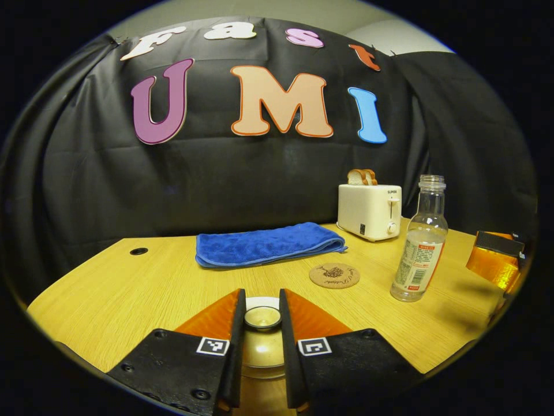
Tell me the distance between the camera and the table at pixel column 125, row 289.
199 mm
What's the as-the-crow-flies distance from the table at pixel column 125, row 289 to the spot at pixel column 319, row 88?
833 mm
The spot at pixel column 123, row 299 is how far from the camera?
170 mm
